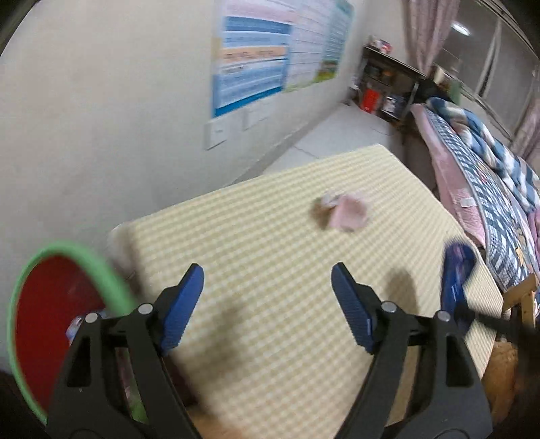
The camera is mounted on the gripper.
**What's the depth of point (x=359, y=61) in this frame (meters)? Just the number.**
1.62

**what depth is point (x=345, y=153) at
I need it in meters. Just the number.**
0.39

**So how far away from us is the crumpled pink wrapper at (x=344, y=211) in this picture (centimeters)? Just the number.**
26

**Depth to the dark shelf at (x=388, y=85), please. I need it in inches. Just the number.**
68

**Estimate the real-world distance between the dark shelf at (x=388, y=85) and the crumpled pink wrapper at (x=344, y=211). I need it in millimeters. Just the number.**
2387

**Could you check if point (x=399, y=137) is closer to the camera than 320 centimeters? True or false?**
True

